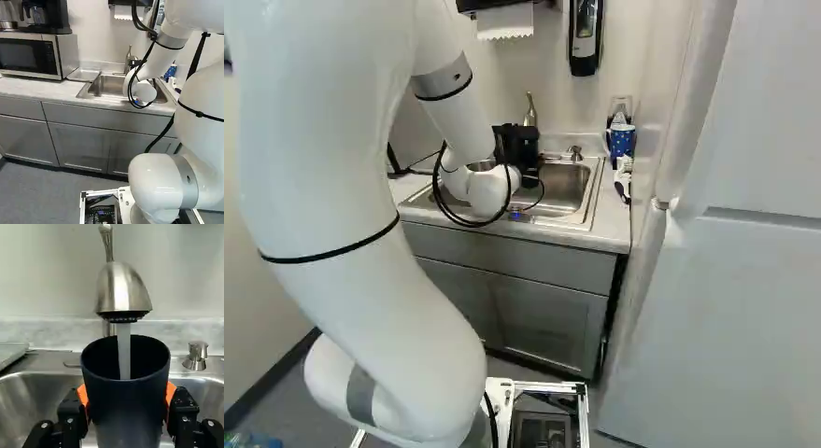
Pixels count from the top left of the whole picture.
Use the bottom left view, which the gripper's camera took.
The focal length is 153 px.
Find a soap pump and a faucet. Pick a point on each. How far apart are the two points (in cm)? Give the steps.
Soap pump: pixel (196, 356), depth ≈ 34.8 cm
Faucet: pixel (124, 291), depth ≈ 12.2 cm
Difference across the image ≈ 17.1 cm
Depth difference = 34.8 - 12.2 = 22.6 cm
Distance = √(difference across the image² + depth difference²) = √(17.1² + 22.6²) = 28.3 cm
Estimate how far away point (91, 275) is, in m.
0.401
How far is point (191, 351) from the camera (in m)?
0.354
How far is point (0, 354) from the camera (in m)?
0.441
